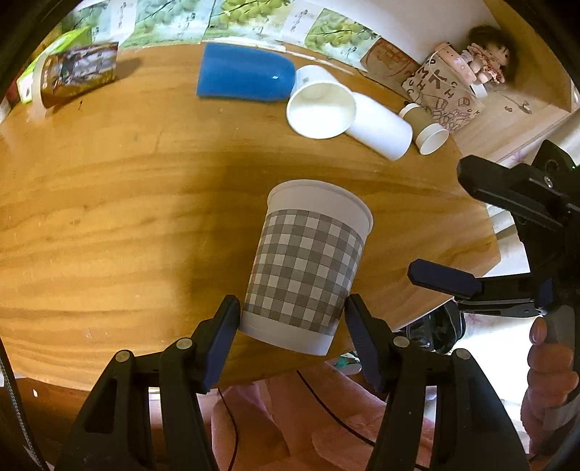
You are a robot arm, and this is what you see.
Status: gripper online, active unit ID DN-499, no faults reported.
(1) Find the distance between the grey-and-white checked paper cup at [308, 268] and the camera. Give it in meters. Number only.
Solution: 0.096
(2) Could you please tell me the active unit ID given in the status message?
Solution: DN-499
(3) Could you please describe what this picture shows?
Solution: A black gripper is holding a checked paper cup upside down above a wooden table, with several other cups lying near the table's far edge.
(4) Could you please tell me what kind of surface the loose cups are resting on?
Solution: They are resting on a wooden tabletop.
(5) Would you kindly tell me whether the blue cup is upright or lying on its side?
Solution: Lying on its side
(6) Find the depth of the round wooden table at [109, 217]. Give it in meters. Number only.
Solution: 0.125
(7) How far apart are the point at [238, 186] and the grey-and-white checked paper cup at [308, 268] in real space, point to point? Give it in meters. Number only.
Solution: 0.108
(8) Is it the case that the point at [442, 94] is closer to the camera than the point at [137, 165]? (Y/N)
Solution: N
